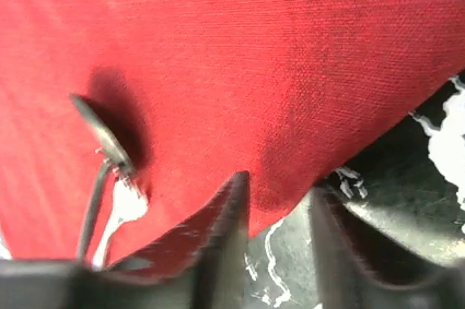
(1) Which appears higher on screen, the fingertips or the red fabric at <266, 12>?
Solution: the red fabric at <266, 12>
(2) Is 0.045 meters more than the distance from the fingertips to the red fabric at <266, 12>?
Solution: nope
